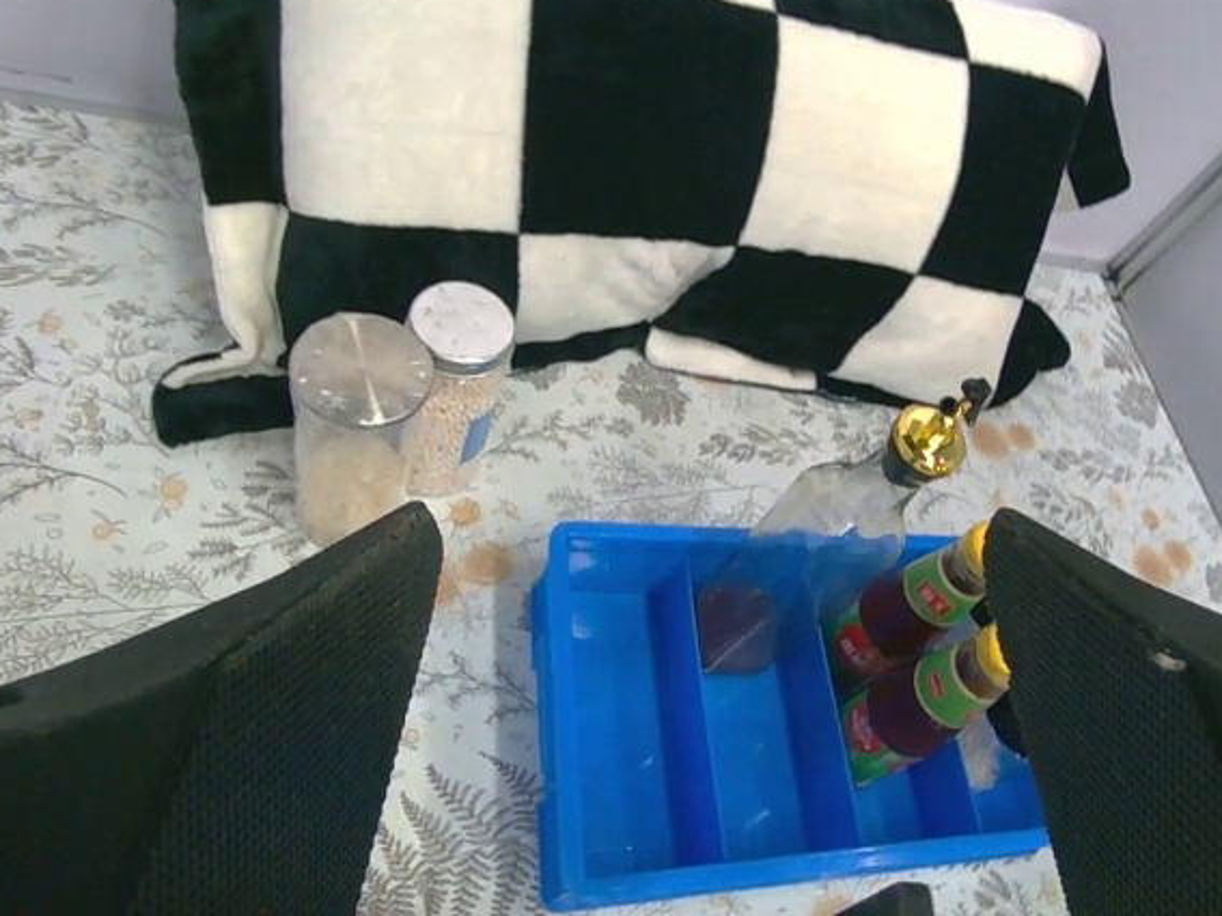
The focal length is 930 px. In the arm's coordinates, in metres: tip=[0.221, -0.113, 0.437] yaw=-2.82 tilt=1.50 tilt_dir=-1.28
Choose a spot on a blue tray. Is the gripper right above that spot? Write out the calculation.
Blue tray: pixel (701, 802)
Spot straight below the gripper: (436, 900)
Gap right in the image ≈ 0.132 m
Gap up in the image ≈ 0.050 m
Image right, in the arm's axes = (cos(yaw), sin(yaw)) = (cos(-2.82), sin(-2.82)) = (-0.949, -0.316)
Image up, in the arm's axes = (-sin(yaw), cos(yaw)) = (0.316, -0.949)
Move = gap right × image right + gap up × image up = 0.132 × (-0.949, -0.316) + 0.050 × (0.316, -0.949) = (-0.109, -0.089) m
Target = tip + move = (0.221, -0.113) + (-0.109, -0.089) = (0.112, -0.202) m
Length of the move = √((-0.109)² + (-0.089)²) = 0.141 m
Lined up (within 0.02 m)? 0.141 ≥ 0.02, so no
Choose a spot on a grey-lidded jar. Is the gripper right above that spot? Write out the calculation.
Grey-lidded jar: pixel (460, 317)
Spot straight below the gripper: (436, 900)
Gap right in the image ≈ -0.049 m (measured parallel to the ground, though from here the point appears right of the landing spot)
Gap up in the image ≈ 0.265 m
Image right, in the arm's axes = (cos(yaw), sin(yaw)) = (cos(-2.82), sin(-2.82)) = (-0.949, -0.316)
Image up, in the arm's axes = (-sin(yaw), cos(yaw)) = (0.316, -0.949)
Move = gap right × image right + gap up × image up = -0.049 × (-0.949, -0.316) + 0.265 × (0.316, -0.949) = (0.130, -0.236) m
Target = tip + move = (0.221, -0.113) + (0.130, -0.236) = (0.351, -0.349) m
Length of the move = √(0.130² + (-0.236)²) = 0.269 m
Lined up (within 0.02 m)? 0.269 ≥ 0.02, so no
